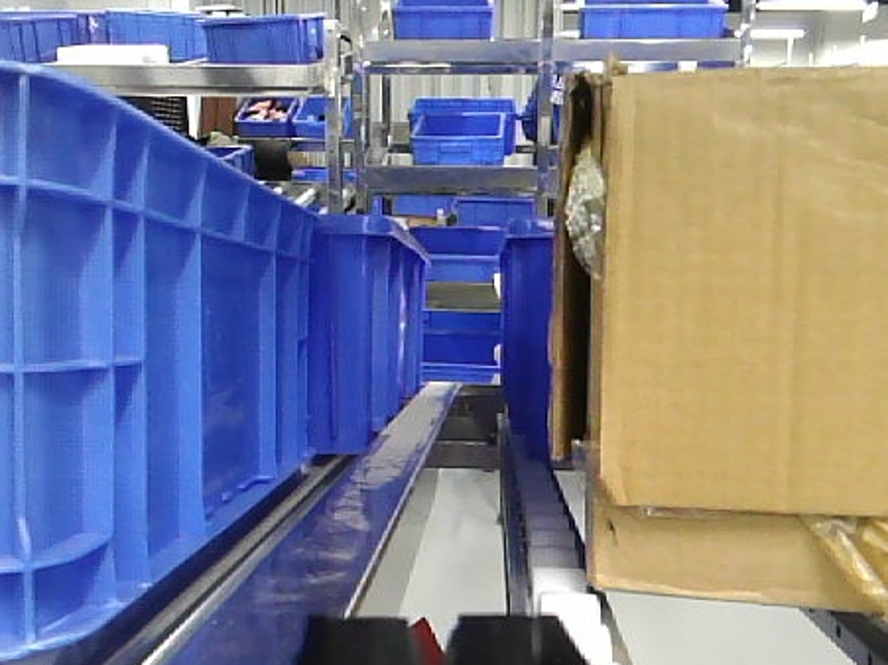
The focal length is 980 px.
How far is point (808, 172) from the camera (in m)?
0.340
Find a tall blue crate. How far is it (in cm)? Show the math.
Position in the image: (20, 337)
Edges: (57, 75), (57, 646)
Size in pixels = 646 − 75 = 571 px
Actual size ≈ 15.7 cm
Depth = focal length × actual size / size in pixels = 980 × 15.7 / 571 = 26.9 cm
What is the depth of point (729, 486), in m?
0.355
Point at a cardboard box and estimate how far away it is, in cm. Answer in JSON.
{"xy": [806, 278], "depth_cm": 34.3}
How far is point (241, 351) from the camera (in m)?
0.478
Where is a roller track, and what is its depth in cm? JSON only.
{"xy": [560, 553], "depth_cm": 44.1}
